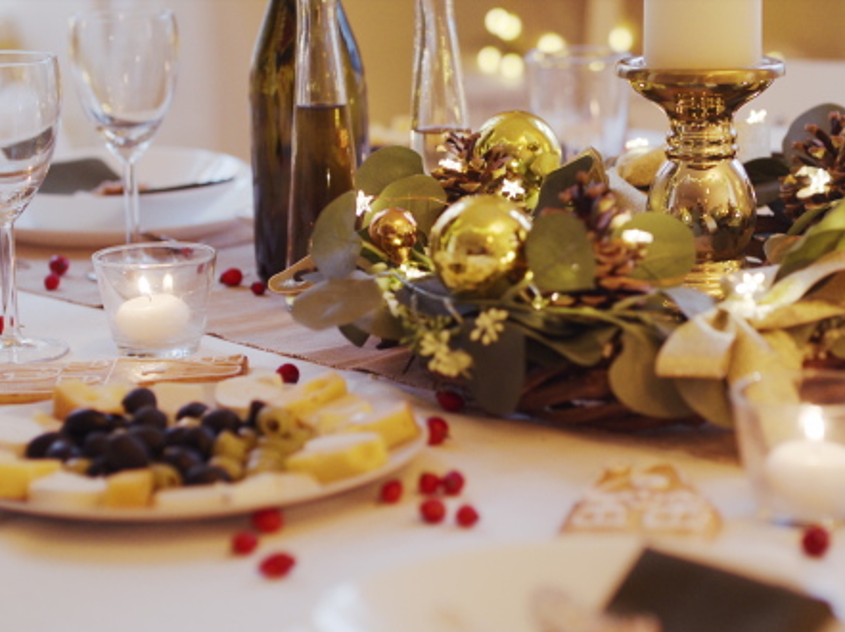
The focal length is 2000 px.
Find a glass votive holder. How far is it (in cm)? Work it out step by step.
Location: (811, 441)
Edge pixels: (794, 523), (826, 370)
Apparent size = sqrt((826 - 794)^2 + (523 - 370)^2) = 156 px
True size ≈ 6.9 cm
Depth = focal length * true size / apparent size = 2000 * 6.9 / 156 = 88.5 cm
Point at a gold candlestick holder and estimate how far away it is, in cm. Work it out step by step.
Location: (704, 158)
Edge pixels: (694, 69), (719, 290)
Apparent size = sqrt((719 - 694)^2 + (290 - 69)^2) = 222 px
True size ≈ 12.8 cm
Depth = focal length * true size / apparent size = 2000 * 12.8 / 222 = 115.3 cm
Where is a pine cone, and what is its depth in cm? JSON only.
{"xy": [824, 161], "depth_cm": 118.3}
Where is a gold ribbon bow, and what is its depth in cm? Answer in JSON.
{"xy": [767, 318], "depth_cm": 100.4}
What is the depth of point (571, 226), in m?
1.000
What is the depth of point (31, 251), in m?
1.452
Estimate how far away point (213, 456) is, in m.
0.926
